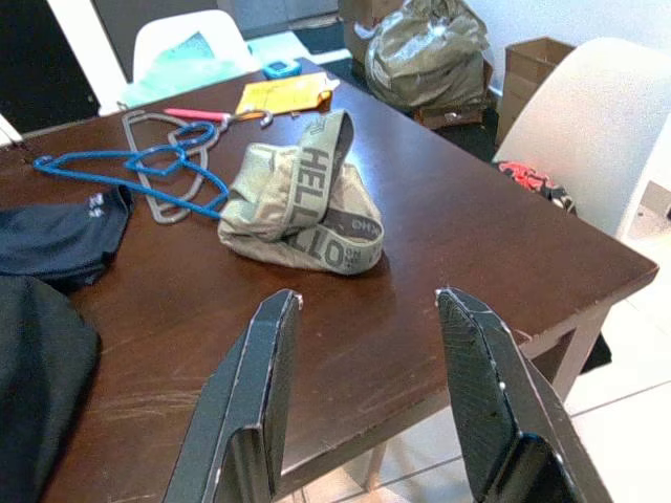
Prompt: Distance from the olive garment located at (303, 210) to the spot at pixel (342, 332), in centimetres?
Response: 9.9 cm

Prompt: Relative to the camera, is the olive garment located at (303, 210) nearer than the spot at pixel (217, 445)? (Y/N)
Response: N

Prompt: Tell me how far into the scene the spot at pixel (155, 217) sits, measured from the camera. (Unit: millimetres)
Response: 456 mm

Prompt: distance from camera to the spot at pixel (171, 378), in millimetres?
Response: 299 mm

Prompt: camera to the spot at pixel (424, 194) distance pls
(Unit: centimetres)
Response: 42.3 cm

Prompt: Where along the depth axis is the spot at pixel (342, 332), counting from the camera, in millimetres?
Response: 311 mm

